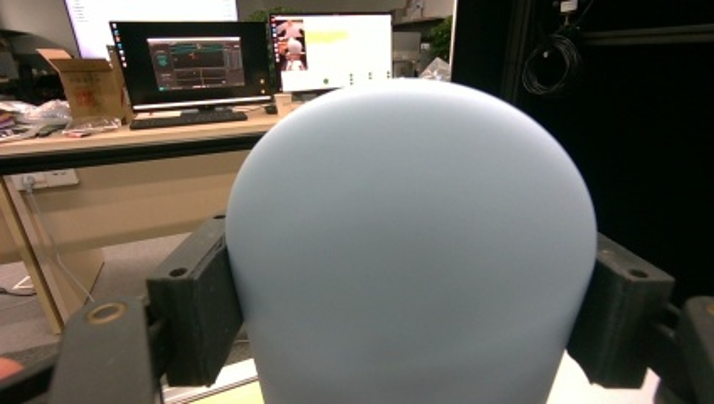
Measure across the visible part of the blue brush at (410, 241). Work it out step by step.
Physical span ≈ 7.5 cm
Edges: (228, 241), (596, 241)
Span in pixels = 596 − 228 = 368 px
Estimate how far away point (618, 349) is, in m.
0.072
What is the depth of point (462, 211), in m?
0.065
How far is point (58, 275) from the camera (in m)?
1.390
